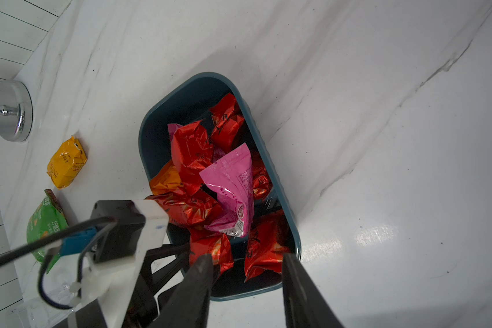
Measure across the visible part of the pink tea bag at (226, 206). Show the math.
Physical span ≈ 8.5 cm
Opposite edges: (225, 155), (228, 235)
Span in the image = √((228 - 225)² + (235 - 155)²) = 80 px
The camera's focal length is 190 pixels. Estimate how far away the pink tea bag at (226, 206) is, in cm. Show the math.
Distance = focal length × physical span / span in the image = 190 × 8.5 / 80 = 20.2 cm
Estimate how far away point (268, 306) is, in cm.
27.4
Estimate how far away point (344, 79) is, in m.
0.227
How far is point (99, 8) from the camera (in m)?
0.379
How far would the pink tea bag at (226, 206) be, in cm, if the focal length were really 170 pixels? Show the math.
Distance = focal length × physical span / span in the image = 170 × 8.5 / 80 = 18.1 cm
